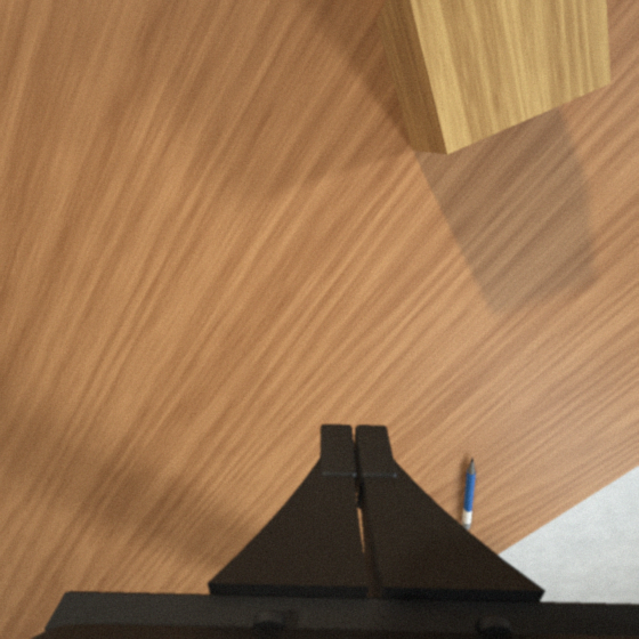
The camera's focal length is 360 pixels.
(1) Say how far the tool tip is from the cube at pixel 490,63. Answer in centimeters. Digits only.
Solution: 13.8
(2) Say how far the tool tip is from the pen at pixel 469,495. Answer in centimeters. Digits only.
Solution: 26.1
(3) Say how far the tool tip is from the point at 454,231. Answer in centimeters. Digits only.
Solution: 15.6
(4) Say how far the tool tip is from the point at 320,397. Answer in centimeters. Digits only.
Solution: 16.5
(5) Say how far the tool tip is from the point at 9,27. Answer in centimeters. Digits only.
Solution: 24.4
